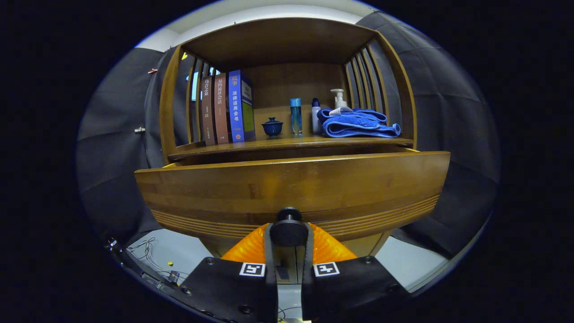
- the pump bottle located at [339, 98] depth (from camera): 17.6 inches
- the spot at pixel [267, 68] camera range: 18.9 inches
- depth order the spot at pixel [402, 188] vs the small dark blue lidded cup located at [272, 126] - farther: the small dark blue lidded cup located at [272, 126]
